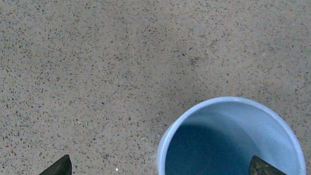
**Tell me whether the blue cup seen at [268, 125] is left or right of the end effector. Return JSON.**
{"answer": "right"}

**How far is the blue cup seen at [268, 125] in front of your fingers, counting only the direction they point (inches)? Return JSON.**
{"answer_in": 1.1}

